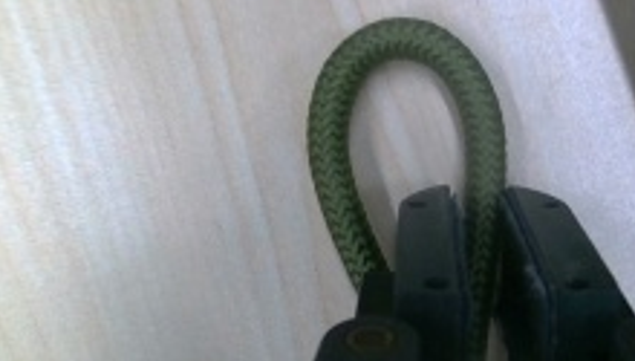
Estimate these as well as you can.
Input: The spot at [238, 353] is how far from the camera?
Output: Roughly 4.5 inches from the viewpoint.
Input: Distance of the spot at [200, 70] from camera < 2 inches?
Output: Nope.
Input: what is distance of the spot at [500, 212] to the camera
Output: That's 3.4 inches.
